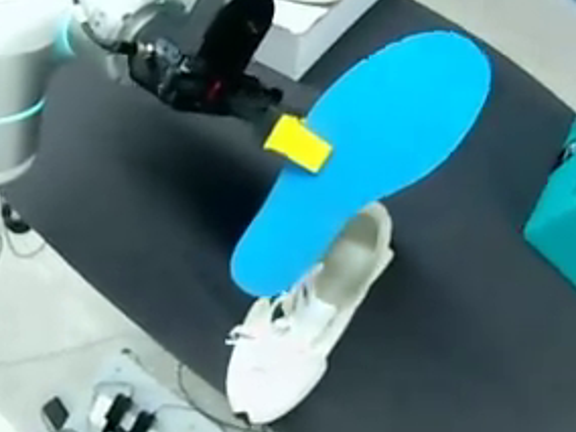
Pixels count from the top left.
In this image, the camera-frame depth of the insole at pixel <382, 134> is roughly 11.0 in.
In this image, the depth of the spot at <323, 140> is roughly 11.6 in.
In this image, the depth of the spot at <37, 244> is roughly 52.8 in.
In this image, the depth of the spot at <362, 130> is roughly 11.2 in.
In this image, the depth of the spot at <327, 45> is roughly 25.3 in.
